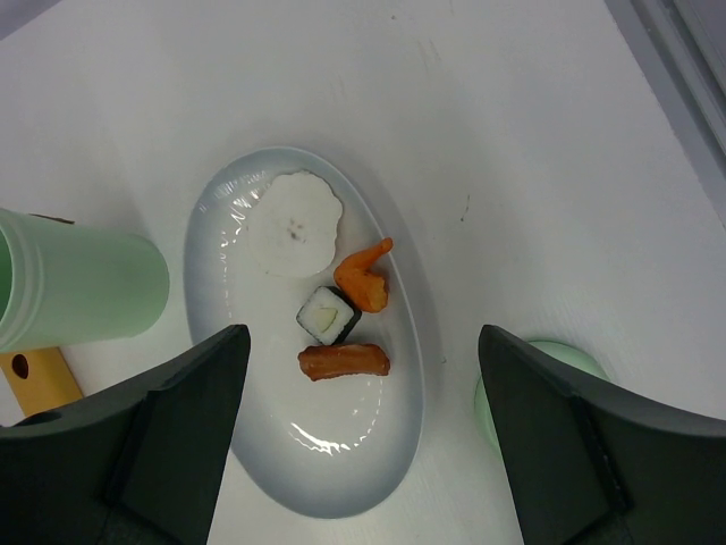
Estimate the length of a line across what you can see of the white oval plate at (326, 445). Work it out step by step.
Real size ≈ 31.6 cm
Edges: (257, 151), (349, 515)
Apparent size = √((349 - 257)² + (515 - 151)²) = 375 px
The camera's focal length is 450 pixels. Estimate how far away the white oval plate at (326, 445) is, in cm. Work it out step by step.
Depth = focal length · real size / apparent size = 450 · 31.6 / 375 = 37.9 cm
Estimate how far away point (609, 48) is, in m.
0.361
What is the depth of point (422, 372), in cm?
34.9
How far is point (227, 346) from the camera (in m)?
0.128
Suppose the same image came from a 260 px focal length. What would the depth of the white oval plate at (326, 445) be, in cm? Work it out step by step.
Depth = focal length · real size / apparent size = 260 · 31.6 / 375 = 21.9 cm
